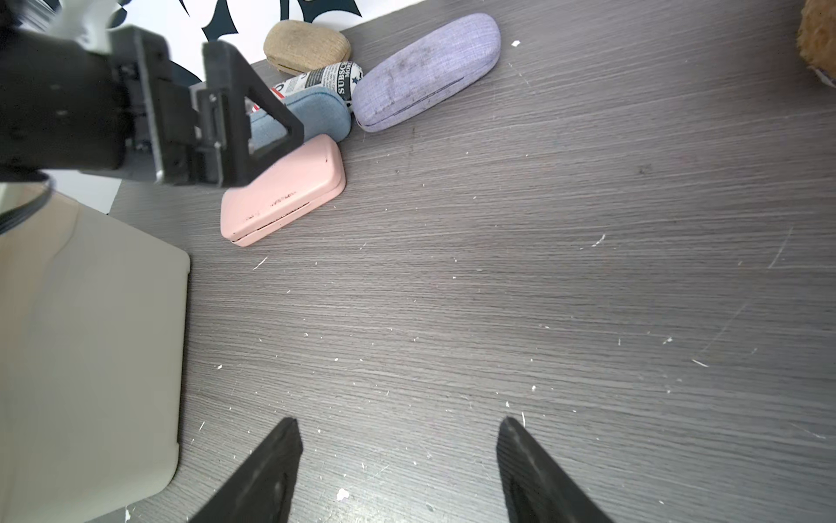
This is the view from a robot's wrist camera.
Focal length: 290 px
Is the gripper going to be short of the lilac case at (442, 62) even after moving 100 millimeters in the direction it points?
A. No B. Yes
B.
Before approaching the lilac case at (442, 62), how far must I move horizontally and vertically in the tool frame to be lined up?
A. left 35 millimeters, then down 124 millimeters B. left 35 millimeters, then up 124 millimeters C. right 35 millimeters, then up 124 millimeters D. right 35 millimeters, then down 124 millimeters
C.
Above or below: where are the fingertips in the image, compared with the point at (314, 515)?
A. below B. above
B.
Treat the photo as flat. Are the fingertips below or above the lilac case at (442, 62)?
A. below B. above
A.
